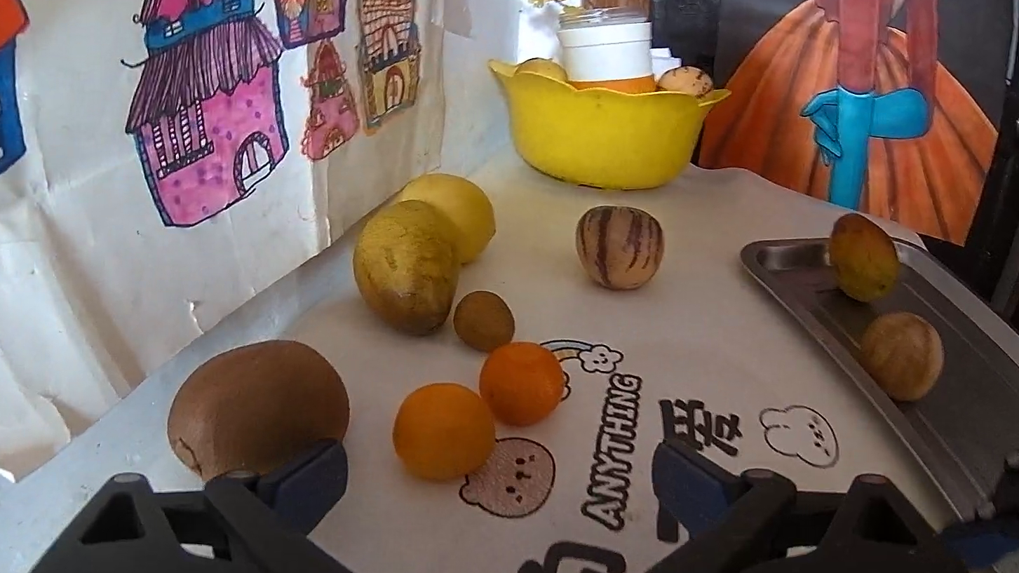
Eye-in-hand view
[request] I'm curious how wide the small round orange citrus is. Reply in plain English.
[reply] The small round orange citrus is roughly 3.5 centimetres across.
